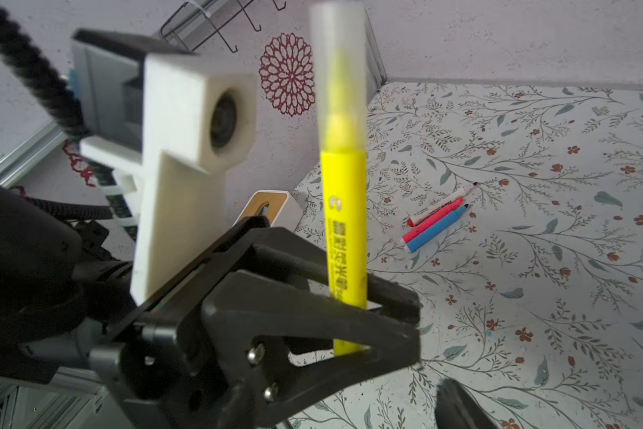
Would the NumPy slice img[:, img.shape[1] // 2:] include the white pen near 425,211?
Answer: yes
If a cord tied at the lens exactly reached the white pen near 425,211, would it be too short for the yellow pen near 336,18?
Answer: no
